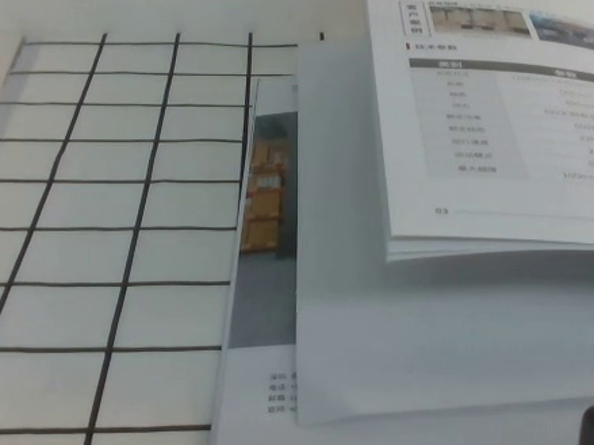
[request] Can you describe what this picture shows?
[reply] Printed papers with Chinese text and a plain pale sheet overlap one another on a white surface with black grid lines.
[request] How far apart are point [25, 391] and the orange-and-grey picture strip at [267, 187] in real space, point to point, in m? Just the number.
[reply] 0.160
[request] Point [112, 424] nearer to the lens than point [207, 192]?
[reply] Yep
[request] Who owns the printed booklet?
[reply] Can't tell from the photo.
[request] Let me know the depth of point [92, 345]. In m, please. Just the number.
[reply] 0.343
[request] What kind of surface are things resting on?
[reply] They are on a white surface marked with a grid of black lines.
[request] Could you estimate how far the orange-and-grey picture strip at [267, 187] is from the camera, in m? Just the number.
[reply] 0.424
